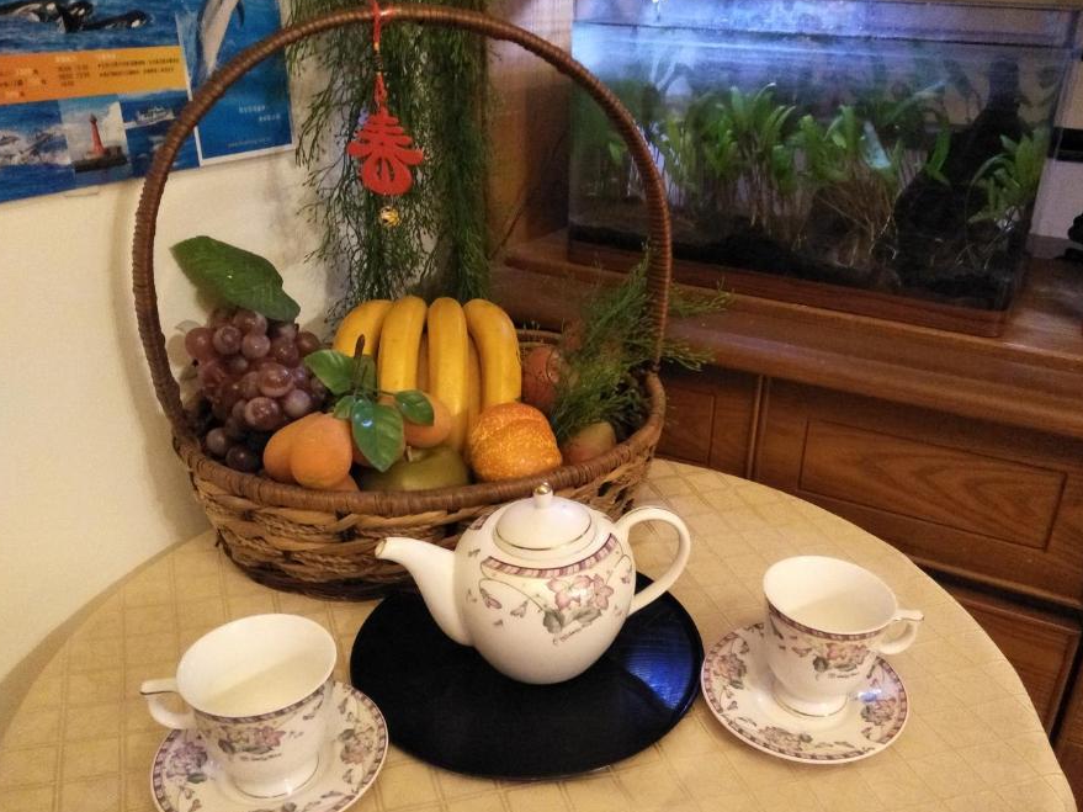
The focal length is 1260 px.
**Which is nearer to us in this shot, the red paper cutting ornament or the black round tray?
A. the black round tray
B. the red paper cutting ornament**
A.

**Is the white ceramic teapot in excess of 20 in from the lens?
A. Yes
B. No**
A.

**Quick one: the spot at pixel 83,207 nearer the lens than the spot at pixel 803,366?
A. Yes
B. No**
A.

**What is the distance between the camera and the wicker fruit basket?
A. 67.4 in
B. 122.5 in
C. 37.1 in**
C.

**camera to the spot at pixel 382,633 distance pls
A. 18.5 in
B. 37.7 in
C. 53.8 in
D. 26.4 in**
B.

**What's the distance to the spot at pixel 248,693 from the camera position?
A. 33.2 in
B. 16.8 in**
A.

